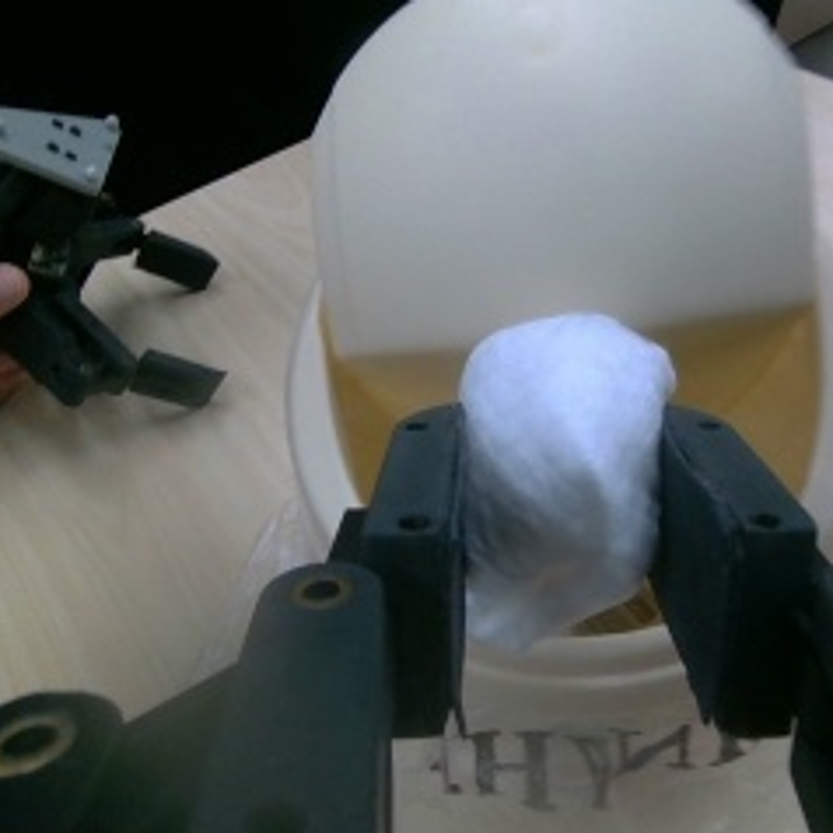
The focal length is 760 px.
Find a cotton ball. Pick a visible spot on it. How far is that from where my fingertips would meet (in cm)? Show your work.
Where the fingertips would meet: pixel (548, 477), depth ≈ 11.2 cm
Cotton ball: pixel (568, 376), depth ≈ 10.2 cm
Ahead = object depth - fingertip depth = 10.2 - 11.2 = -1.0 cm
Right of the fingertips ≈ 0.2 cm
Down from the fingertips ≈ -1.4 cm
Total distance = √(ahead² + right² + down²) = √((-1.0)² + 0.2² + (-1.4)²) = 1.7 cm
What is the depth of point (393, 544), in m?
0.07
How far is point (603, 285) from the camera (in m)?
0.14
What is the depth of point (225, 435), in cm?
36.7
